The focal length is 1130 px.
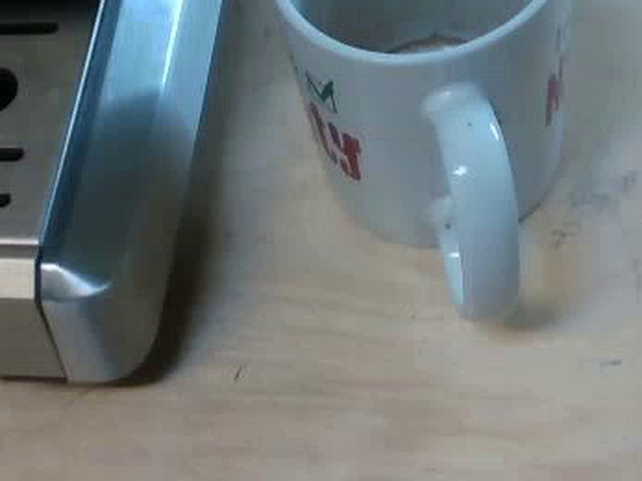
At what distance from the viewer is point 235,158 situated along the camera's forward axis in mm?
400

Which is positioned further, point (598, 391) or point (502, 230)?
point (598, 391)

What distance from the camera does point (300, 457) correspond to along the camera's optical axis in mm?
338

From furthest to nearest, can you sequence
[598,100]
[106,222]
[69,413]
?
1. [598,100]
2. [69,413]
3. [106,222]

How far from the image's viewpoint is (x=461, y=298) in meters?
0.339

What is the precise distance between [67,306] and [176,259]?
2.55 inches

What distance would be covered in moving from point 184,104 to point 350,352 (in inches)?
3.76

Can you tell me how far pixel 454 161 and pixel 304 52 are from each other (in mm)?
52

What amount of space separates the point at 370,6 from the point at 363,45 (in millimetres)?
15

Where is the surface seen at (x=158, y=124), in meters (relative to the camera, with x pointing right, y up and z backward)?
(-0.050, 0.035, -0.349)

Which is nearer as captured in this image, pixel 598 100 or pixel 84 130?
pixel 84 130

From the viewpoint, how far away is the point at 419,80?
29.5cm

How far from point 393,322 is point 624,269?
75 millimetres

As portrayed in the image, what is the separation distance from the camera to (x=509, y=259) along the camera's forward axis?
0.304 meters

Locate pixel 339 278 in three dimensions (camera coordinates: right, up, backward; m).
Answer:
(0.006, -0.012, -0.369)

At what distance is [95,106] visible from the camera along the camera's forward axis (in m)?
0.348

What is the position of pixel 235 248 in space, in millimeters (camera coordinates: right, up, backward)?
(-29, -3, -381)

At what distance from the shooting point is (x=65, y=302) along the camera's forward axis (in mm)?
321

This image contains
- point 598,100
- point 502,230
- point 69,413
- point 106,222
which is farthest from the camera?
point 598,100

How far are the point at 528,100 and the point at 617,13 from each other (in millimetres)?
108

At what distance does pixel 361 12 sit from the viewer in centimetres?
36.8

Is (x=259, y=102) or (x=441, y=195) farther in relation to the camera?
(x=259, y=102)

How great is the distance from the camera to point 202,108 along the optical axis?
41.3 centimetres
